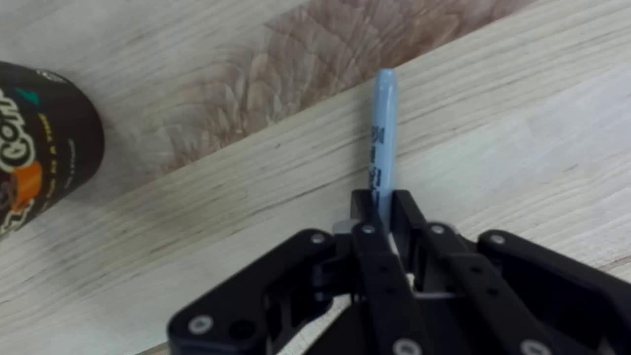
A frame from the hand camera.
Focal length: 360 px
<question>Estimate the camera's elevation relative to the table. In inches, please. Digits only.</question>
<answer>6.9</answer>
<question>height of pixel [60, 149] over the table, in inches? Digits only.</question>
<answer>1.5</answer>
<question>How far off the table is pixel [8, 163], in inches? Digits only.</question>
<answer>2.6</answer>
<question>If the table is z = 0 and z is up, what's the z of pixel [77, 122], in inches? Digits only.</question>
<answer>0.8</answer>
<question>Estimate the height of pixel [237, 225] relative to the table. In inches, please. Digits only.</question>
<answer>0.0</answer>
